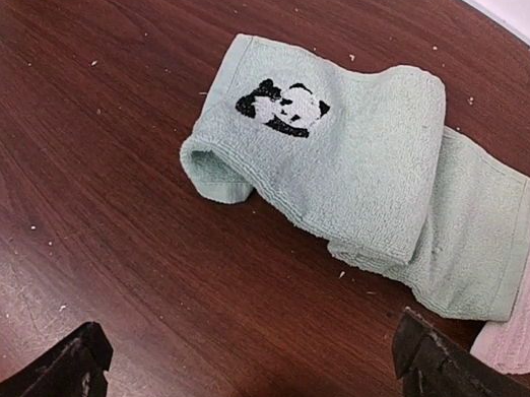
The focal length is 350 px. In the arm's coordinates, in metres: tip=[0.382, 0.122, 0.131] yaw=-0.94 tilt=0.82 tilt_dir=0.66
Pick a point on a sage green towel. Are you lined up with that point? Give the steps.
Sage green towel: pixel (344, 154)
Where the gripper would land if lowered straight down: (258, 322)
Gap right in the image ≈ 0.059 m
Gap up in the image ≈ 0.105 m
Image right, in the arm's axes = (cos(yaw), sin(yaw)) = (cos(-0.94), sin(-0.94)) = (0.590, -0.808)
Image up, in the arm's axes = (-sin(yaw), cos(yaw)) = (0.808, 0.590)
Move = gap right × image right + gap up × image up = 0.059 × (0.590, -0.808) + 0.105 × (0.808, 0.590) = (0.120, 0.014) m
New position = tip + move = (0.382, 0.122) + (0.120, 0.014) = (0.502, 0.136) m
Length of the move = √(0.120² + 0.014²) = 0.121 m
Lined up (within 0.02 m)? 0.121 ≥ 0.02, so no
